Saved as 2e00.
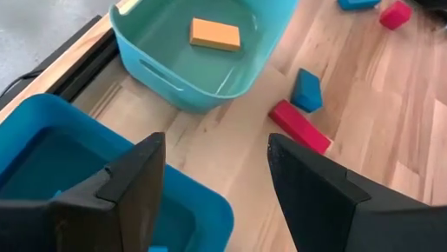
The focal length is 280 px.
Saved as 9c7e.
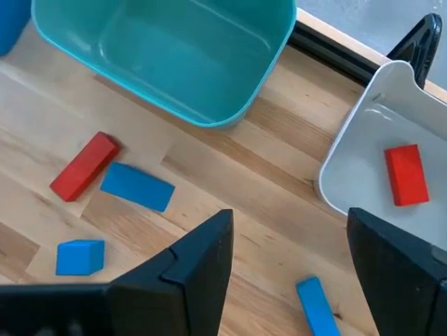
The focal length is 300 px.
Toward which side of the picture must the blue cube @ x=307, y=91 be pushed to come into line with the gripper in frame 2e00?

left

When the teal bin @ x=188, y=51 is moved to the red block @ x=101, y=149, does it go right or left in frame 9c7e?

left

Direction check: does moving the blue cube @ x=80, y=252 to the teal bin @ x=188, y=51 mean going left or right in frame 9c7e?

right

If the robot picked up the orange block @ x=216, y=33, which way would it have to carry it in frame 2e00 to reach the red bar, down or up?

down

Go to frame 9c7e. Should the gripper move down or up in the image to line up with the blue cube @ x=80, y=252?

down

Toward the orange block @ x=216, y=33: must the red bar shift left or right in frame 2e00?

left

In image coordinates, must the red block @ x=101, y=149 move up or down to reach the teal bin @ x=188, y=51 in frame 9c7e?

up

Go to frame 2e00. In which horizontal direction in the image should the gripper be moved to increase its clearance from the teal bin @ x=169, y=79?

right

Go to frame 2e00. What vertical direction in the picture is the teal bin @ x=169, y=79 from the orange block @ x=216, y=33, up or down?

down

